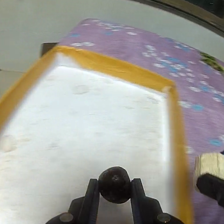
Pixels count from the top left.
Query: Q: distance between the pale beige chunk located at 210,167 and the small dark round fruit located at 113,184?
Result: 86 millimeters.
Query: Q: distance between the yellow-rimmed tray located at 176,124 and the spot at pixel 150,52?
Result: 303 millimeters.
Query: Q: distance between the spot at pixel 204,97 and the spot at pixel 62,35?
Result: 1229 millimeters.
